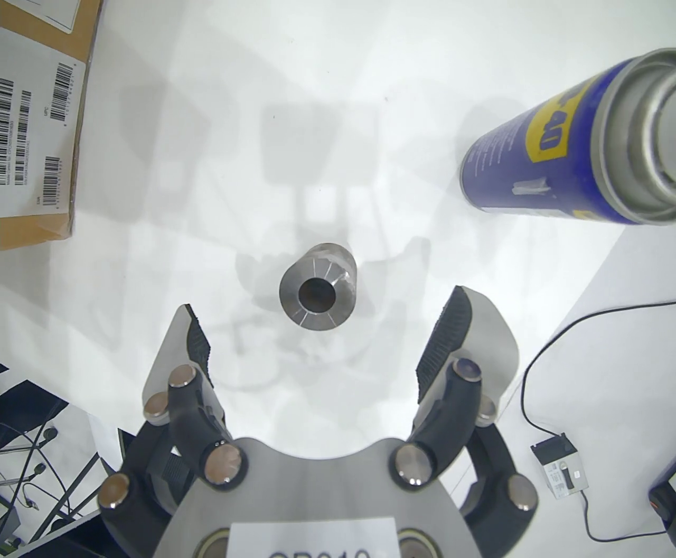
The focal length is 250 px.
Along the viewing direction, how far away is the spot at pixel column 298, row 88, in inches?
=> 5.5 in
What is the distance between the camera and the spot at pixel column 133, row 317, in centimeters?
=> 21.3 cm
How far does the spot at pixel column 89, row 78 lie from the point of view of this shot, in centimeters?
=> 15.4 cm
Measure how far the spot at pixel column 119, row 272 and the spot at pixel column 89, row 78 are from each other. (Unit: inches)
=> 5.4 in
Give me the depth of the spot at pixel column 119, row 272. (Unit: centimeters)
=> 20.0 cm
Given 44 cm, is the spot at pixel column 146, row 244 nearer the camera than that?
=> Yes
